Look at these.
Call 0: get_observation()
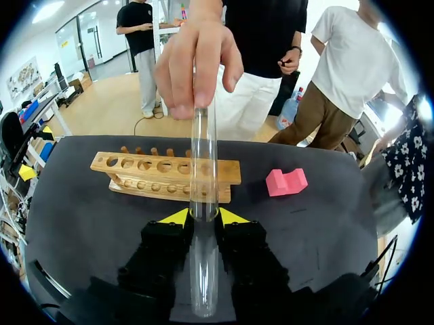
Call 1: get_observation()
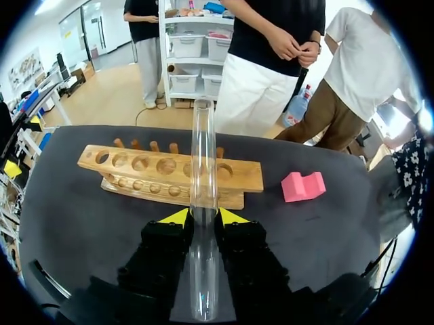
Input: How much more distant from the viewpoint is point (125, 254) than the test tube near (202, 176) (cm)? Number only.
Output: 4
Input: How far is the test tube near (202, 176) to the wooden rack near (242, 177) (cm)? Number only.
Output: 6
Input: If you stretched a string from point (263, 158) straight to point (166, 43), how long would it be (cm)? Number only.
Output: 128
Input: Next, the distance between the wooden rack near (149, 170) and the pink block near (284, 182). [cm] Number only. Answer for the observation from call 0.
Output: 23
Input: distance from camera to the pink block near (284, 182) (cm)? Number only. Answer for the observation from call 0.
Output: 24
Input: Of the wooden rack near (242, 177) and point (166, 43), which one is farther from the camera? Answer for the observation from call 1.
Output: point (166, 43)
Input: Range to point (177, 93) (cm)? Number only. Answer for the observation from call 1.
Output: 140
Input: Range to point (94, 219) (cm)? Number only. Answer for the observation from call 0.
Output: 20
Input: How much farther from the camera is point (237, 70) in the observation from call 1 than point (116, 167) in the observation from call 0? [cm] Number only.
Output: 31
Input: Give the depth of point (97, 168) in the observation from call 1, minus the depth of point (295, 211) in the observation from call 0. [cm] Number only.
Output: -10
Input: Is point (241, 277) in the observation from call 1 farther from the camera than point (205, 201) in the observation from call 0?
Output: No.
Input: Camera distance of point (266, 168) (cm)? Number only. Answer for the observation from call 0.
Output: 30
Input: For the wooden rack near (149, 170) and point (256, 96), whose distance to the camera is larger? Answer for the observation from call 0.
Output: point (256, 96)
